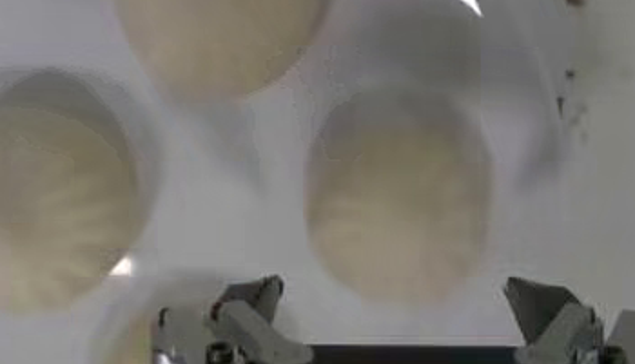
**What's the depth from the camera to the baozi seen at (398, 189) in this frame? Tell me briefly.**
Around 27.3 cm.

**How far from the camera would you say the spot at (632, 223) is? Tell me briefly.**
Approximately 28.9 cm.

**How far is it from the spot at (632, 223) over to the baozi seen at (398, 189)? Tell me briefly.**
Estimated: 12.4 cm.

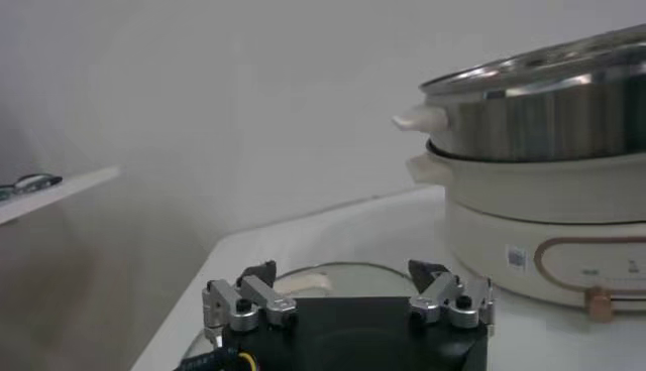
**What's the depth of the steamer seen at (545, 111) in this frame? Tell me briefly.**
Around 24.9 cm.

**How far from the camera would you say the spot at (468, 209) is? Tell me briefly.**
Approximately 35.3 cm.

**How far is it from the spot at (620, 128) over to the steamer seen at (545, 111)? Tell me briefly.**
Estimated: 4.7 cm.

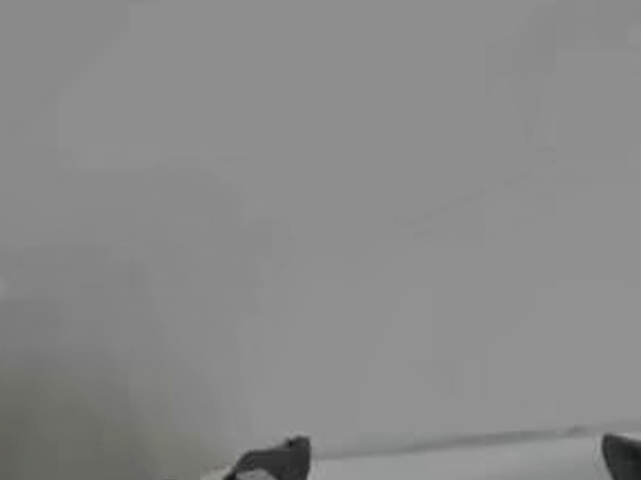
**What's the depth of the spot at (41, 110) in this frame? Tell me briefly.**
Around 69.4 cm.

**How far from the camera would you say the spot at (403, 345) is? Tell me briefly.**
Approximately 64.3 cm.

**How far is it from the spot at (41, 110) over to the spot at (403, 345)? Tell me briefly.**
Estimated: 38.5 cm.

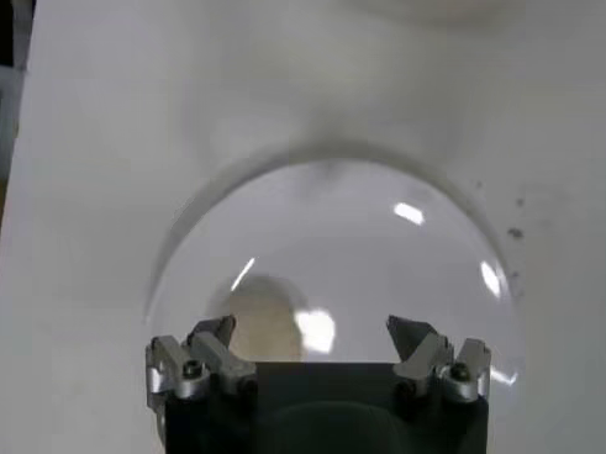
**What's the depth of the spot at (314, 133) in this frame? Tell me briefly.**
Around 34.3 cm.

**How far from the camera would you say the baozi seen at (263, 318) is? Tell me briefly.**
Approximately 33.5 cm.

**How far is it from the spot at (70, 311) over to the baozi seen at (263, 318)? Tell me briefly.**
Estimated: 15.5 cm.

